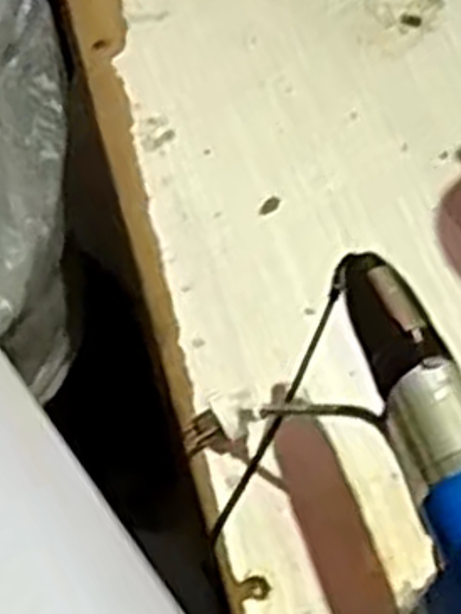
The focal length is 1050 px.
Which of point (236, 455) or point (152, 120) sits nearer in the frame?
point (236, 455)

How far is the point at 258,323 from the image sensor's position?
0.714 metres

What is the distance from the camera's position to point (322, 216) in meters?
0.778

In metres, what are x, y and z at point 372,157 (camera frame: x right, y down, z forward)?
(0.106, -0.112, 0.819)

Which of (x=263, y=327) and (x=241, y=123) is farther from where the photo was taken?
(x=241, y=123)

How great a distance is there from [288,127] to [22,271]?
0.780 ft

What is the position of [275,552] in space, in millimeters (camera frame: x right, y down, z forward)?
(26, 144, 610)

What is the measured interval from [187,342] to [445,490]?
0.860 ft

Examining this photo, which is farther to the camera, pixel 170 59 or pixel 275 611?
pixel 170 59

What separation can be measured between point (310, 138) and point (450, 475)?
39.9cm

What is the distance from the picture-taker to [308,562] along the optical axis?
610 millimetres

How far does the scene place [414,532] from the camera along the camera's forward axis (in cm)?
62.1

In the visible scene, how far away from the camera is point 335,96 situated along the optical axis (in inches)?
33.65

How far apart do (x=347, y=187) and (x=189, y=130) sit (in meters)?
0.130

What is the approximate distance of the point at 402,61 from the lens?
90.3cm

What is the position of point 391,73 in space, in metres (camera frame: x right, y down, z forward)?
(0.129, -0.188, 0.890)

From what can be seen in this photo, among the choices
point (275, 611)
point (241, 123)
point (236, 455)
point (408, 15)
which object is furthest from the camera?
point (408, 15)

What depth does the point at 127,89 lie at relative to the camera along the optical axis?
2.752 feet

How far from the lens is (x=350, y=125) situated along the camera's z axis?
0.837 meters

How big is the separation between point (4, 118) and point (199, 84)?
17.8 cm

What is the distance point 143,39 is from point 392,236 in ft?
0.911

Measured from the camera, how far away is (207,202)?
78.0cm

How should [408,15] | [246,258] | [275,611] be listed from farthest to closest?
[408,15] > [246,258] > [275,611]
